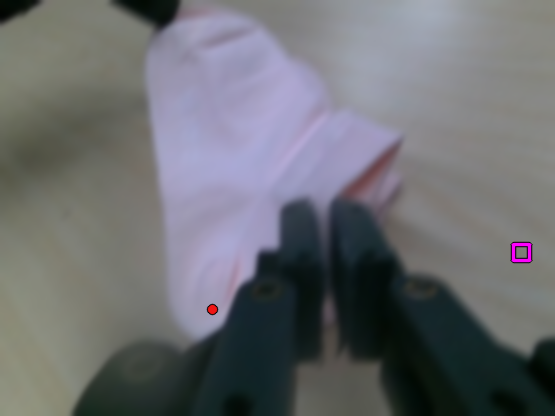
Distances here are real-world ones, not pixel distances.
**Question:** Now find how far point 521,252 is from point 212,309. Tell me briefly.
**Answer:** About 109 millimeters apart.

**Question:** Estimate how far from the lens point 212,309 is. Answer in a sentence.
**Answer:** The depth is 121 millimeters.

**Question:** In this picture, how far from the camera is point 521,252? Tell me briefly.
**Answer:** Approximately 131 millimeters.

